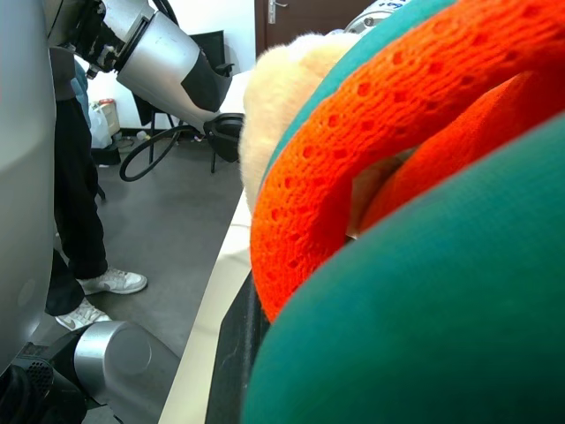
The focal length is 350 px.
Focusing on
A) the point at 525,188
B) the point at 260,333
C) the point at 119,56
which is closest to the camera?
the point at 525,188

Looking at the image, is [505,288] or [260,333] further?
[260,333]

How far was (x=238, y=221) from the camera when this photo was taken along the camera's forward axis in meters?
0.468

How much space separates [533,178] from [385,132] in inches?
0.69

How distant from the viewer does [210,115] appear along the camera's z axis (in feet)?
0.894

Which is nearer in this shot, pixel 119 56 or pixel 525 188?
pixel 525 188

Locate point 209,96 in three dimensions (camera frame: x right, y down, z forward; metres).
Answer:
(-0.053, -0.088, 0.268)

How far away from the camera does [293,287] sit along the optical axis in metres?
0.060

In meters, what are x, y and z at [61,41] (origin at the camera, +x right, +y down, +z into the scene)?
(-0.149, -0.117, 0.237)

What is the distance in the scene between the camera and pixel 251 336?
65mm

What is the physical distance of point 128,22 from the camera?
0.238 m

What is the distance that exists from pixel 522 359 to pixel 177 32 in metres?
0.284

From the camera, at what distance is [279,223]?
49 mm

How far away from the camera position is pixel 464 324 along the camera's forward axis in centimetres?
4.2

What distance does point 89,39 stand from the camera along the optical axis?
0.789ft

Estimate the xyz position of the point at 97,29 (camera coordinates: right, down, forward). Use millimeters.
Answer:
(-124, -125, 237)

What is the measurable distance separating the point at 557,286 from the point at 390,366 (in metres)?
0.023

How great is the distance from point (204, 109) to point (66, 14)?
10.5 centimetres

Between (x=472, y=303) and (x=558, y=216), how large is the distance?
1.4 centimetres

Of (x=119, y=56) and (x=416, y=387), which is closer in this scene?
(x=416, y=387)

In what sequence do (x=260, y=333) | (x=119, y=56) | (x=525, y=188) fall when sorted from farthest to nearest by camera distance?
(x=119, y=56) > (x=260, y=333) > (x=525, y=188)

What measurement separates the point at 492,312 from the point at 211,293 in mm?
342

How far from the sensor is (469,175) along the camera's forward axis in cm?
3.9
